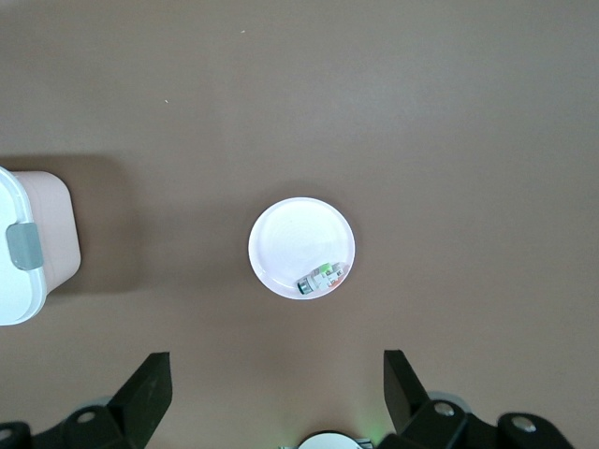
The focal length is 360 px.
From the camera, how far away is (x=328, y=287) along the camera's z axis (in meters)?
0.635

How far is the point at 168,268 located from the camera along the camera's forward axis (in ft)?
2.176

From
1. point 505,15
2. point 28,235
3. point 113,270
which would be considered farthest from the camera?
point 113,270

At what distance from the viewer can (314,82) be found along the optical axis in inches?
23.01

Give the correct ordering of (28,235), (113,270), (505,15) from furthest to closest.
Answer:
(113,270)
(505,15)
(28,235)

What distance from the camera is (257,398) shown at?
0.719 metres

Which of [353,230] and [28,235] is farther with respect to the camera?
[353,230]

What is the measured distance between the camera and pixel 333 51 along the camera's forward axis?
57.3cm

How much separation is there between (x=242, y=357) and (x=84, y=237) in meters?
0.369

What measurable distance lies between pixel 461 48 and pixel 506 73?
0.274 feet

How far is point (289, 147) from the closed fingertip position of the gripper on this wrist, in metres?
0.485

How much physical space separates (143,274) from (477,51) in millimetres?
684

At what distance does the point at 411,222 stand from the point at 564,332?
36.5 cm

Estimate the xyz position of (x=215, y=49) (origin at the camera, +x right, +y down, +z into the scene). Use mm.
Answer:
(-138, -284, 578)

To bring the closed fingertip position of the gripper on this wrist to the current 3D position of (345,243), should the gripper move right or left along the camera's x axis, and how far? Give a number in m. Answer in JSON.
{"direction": "right", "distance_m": 0.088}

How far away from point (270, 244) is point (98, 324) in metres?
0.375

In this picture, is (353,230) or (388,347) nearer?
(353,230)

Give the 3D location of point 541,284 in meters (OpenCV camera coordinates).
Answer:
(0.433, 0.106, 0.648)

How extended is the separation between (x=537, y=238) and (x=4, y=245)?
83.2 cm

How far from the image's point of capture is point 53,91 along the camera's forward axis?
0.599 m

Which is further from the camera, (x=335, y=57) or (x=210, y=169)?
(x=210, y=169)

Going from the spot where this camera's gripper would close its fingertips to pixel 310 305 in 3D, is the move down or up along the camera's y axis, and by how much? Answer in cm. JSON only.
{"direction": "down", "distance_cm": 8.7}

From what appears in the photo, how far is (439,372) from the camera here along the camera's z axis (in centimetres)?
69.4

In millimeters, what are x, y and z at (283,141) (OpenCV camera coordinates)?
(-31, -141, 607)

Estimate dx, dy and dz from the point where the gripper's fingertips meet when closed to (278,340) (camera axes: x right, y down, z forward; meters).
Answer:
(-0.033, 0.157, 0.525)

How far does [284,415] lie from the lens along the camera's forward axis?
72.6 cm

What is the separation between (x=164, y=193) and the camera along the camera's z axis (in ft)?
2.075
